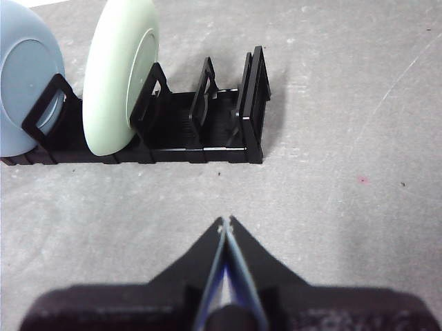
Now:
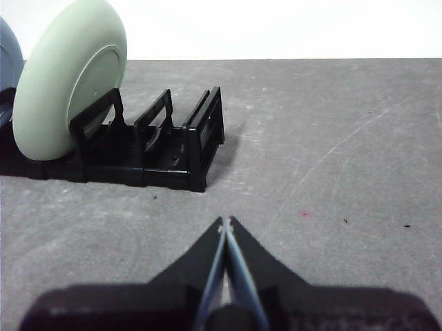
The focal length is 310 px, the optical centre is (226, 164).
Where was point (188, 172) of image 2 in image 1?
[245, 148]
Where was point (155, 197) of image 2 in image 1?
[219, 174]
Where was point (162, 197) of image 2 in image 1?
[225, 173]
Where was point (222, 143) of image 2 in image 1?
[269, 99]
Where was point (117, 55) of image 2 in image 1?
[153, 36]
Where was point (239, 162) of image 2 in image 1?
[291, 122]
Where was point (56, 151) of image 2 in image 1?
[124, 145]
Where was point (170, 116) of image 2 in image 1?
[213, 81]
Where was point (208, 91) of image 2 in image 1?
[250, 54]
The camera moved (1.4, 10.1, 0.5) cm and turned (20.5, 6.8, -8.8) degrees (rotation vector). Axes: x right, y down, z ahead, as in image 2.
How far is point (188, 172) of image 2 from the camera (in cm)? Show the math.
Match in image 1: (245, 148)
Lens distortion: small
Without the rotation = (245, 148) rotated by (-20.5, -6.8, 8.8) degrees = (201, 262)
Shift in y = 262 - 172 = 90 px
Pixels from centre = 262 - 164 = 98 px
Depth = (focal length * move down - pixels from centre * move ahead) / shift = (310 * 10.1 - 98 * 0.5) / 90 = (3131 - 49) / 90 = 3082 / 90 = 34.2 cm
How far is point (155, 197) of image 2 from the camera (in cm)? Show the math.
Match in image 1: (219, 174)
Lens distortion: small
Without the rotation = (219, 174) rotated by (-20.5, -6.8, 8.8) degrees = (169, 287)
Shift in y = 287 - 197 = 90 px
Pixels from centre = 287 - 164 = 123 px
Depth = (focal length * move down - pixels from centre * move ahead) / shift = (310 * 10.1 - 123 * 0.5) / 90 = (3131 - 61.5) / 90 = 3069.5 / 90 = 34.1 cm
